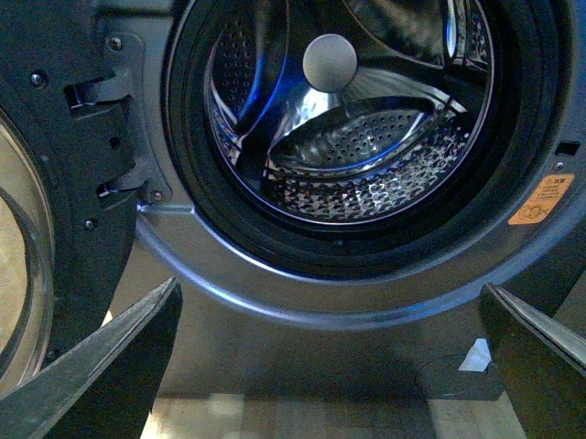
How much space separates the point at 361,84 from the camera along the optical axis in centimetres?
78.2

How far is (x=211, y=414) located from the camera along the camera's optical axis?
62.2 centimetres

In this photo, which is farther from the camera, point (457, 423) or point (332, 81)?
point (332, 81)

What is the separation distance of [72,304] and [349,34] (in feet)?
2.21

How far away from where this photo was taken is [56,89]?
0.27m

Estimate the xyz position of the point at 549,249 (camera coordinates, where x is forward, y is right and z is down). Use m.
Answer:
(0.427, 0.303, 0.029)

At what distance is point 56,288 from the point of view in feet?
1.00

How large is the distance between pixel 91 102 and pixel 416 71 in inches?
25.83

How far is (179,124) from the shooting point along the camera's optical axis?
36.2 centimetres

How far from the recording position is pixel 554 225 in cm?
40.9

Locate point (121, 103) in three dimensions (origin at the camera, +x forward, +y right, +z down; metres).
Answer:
(0.334, -0.158, -0.112)

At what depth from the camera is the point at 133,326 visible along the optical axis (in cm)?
7.6

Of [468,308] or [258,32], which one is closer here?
[468,308]

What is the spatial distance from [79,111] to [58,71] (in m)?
0.04

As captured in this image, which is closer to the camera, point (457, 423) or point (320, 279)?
point (320, 279)

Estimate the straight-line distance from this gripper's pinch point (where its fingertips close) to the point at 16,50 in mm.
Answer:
268

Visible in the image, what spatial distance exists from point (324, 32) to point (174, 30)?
49.1 cm

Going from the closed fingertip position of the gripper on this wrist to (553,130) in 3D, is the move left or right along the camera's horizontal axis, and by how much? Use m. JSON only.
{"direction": "right", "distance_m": 0.242}

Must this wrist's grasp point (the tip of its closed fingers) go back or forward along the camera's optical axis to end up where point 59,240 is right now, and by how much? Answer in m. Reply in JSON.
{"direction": "forward", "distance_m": 0.192}

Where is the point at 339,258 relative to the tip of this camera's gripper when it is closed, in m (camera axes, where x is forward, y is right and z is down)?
(0.373, 0.050, 0.025)

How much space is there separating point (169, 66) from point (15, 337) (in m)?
0.25

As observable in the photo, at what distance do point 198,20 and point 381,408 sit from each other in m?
0.64

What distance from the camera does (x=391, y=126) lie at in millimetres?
784

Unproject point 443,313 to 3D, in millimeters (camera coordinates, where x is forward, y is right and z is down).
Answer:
(492, 204, 120)

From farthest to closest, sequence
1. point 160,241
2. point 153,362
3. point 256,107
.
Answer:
point 256,107
point 160,241
point 153,362

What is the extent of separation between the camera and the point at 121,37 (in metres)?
0.31

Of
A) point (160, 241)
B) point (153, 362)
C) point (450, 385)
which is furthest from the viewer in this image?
point (450, 385)
